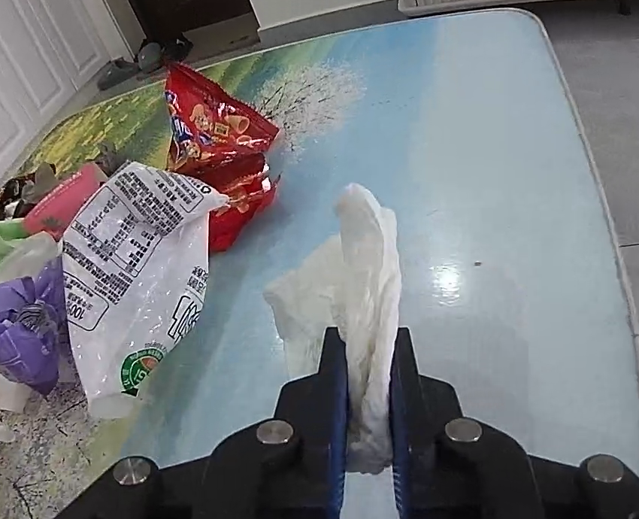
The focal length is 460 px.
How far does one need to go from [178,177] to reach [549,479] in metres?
0.199

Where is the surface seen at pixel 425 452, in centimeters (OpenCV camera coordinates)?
(1.8, 3.5, 7.7)

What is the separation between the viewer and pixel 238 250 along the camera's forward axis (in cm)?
23.5

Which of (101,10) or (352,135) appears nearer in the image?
(352,135)

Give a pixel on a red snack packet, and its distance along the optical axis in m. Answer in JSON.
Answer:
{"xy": [215, 133], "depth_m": 0.245}

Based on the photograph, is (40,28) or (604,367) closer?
(604,367)

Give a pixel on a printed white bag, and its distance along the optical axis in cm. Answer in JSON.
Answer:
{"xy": [140, 271], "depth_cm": 20.3}

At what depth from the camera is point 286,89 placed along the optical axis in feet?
1.114

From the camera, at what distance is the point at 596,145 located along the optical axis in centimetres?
80.9

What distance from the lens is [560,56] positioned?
1.062m

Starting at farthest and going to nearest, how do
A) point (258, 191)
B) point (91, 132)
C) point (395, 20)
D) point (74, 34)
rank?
1. point (74, 34)
2. point (395, 20)
3. point (91, 132)
4. point (258, 191)

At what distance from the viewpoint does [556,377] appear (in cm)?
13.8

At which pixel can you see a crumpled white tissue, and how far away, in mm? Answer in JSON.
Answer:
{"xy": [364, 271], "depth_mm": 114}

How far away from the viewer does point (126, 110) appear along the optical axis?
17.60 inches

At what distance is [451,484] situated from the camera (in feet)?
0.232

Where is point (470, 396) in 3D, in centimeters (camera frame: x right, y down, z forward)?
(5.0, 4.7, 14.6)

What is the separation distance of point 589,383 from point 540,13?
5.111ft

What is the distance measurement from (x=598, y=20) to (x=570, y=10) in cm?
12.6

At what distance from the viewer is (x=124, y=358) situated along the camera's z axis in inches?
6.87
